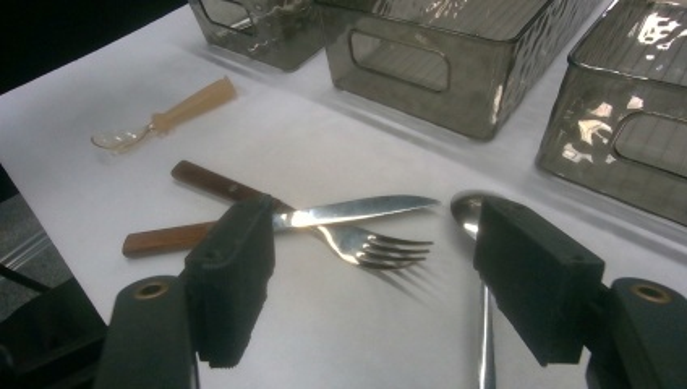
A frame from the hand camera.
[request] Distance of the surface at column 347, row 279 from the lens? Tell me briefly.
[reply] Somewhere near 20.0 cm.
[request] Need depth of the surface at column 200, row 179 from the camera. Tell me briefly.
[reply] Roughly 25.8 cm.
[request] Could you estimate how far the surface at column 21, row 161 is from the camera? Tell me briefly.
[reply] Approximately 32.0 cm.
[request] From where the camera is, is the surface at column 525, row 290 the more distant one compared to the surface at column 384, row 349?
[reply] nope
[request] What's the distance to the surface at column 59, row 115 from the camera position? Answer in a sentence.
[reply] I'd say 35.9 cm.
